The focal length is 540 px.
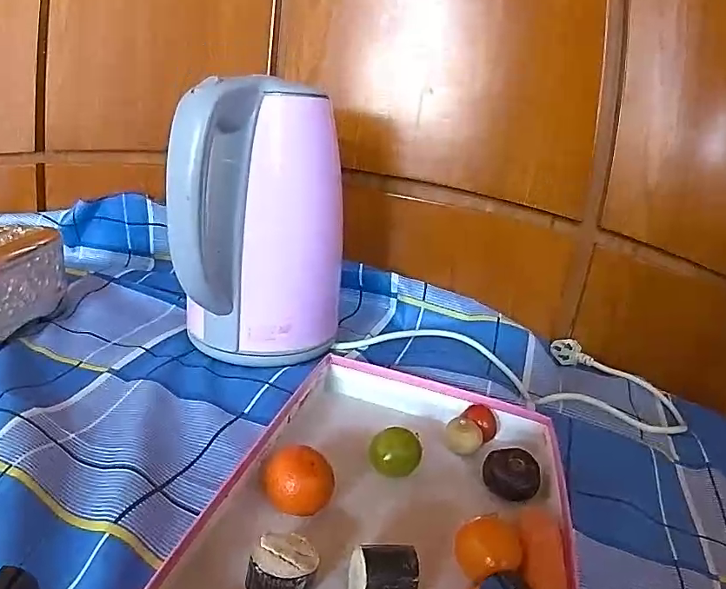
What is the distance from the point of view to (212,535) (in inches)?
9.02

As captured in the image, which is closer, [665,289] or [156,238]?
[665,289]

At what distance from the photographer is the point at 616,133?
538 mm

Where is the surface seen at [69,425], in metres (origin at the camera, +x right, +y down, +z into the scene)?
(-0.203, 0.086, 0.323)

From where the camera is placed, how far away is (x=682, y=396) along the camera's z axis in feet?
1.923

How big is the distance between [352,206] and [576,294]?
280 mm

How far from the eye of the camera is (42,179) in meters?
0.712

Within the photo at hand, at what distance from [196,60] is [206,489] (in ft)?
1.796

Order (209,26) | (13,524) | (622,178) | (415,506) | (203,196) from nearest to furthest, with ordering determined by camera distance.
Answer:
(13,524) → (415,506) → (203,196) → (622,178) → (209,26)

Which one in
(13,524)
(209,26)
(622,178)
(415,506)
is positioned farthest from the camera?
(209,26)

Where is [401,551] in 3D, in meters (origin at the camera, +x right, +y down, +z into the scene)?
(0.020, 0.112, 0.218)

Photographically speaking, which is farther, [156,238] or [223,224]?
[156,238]

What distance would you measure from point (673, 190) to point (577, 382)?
0.254 m

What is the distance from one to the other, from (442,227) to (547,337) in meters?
0.177

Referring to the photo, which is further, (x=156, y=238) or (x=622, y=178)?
(x=156, y=238)

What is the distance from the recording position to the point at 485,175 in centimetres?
58.7

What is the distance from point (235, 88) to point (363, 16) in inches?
11.34

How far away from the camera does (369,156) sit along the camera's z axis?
610mm

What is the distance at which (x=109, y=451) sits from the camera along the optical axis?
0.977 ft

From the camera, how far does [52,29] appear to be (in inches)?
24.98

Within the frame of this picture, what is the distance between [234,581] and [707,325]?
0.606 metres

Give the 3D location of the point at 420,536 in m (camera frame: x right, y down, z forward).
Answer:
(0.036, 0.133, 0.278)

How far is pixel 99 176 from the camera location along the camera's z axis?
27.25 inches
